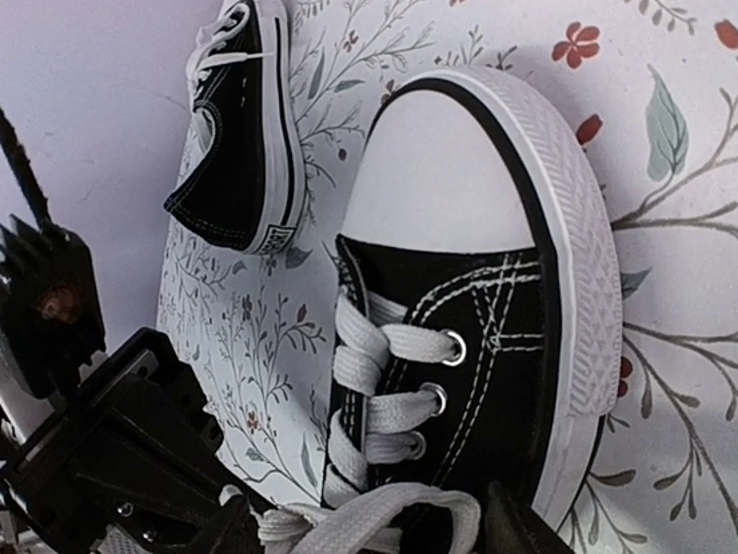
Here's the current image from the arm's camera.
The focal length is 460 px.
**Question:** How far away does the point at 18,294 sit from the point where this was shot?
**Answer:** Around 3.7 inches.

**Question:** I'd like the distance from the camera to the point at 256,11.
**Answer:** 11.4 inches from the camera.

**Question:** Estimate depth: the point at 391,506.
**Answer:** The point at 391,506 sits about 3.6 inches away.

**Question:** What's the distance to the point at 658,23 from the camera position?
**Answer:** 3.7 inches, roughly.

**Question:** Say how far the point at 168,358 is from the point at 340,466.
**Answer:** 4.4 inches

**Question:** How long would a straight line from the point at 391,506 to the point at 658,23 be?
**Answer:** Looks like 5.5 inches.

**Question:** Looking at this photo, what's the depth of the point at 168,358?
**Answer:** That's 7.3 inches.

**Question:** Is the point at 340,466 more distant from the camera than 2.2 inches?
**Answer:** Yes

